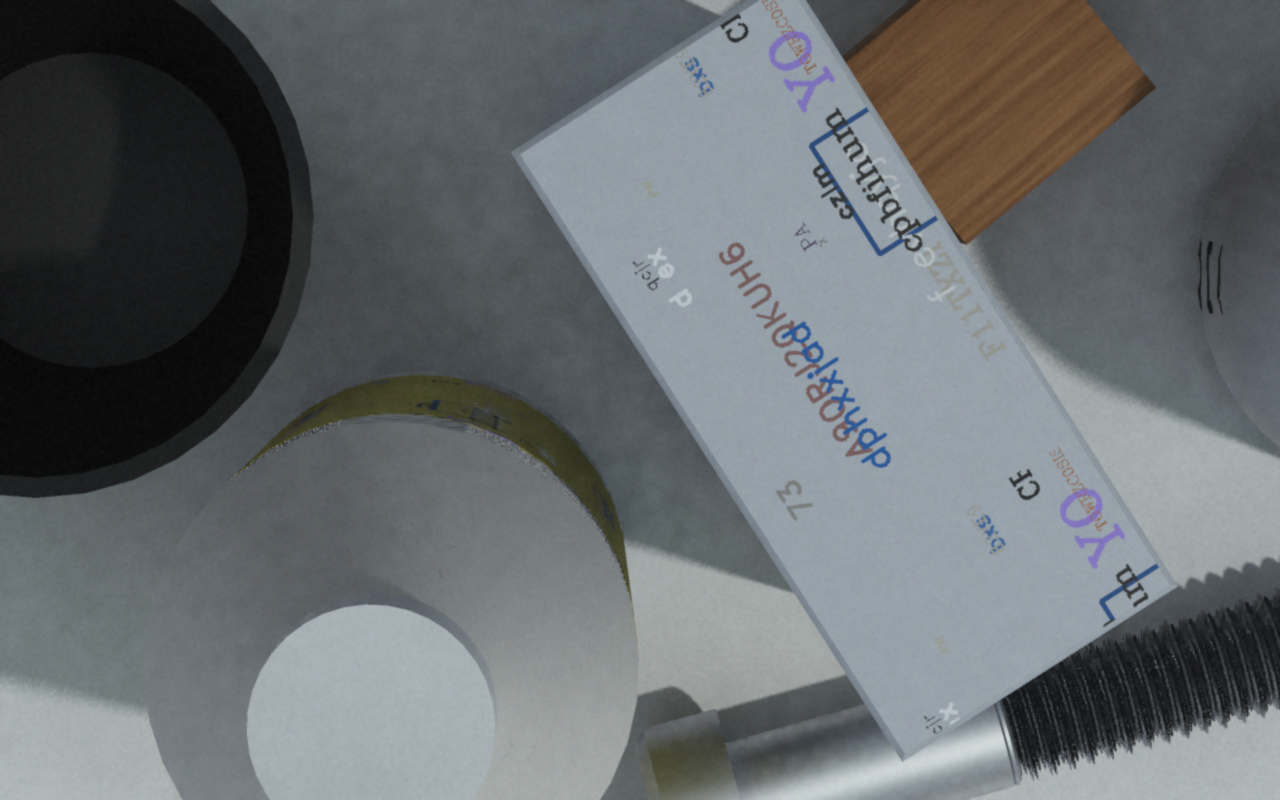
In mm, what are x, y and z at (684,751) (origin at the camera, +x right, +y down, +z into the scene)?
(7, 56, 657)

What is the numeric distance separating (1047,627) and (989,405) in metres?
0.028

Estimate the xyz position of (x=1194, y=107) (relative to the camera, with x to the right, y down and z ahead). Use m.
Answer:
(0.092, -0.048, 0.678)

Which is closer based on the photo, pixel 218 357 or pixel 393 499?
pixel 393 499

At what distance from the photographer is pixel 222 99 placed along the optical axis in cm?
64.7

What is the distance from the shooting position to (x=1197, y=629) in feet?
2.190

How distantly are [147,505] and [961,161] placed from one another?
0.490 ft

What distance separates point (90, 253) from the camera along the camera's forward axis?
0.672 meters

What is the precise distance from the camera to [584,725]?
540 mm

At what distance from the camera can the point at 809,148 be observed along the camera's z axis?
49.5 cm

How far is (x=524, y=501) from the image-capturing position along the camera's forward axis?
54.3 centimetres

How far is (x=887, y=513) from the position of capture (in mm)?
498

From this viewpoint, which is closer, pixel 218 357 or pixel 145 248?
pixel 218 357

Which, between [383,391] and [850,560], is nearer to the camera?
[850,560]

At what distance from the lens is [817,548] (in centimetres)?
49.8

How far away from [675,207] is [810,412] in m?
0.030

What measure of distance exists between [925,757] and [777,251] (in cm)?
18.1
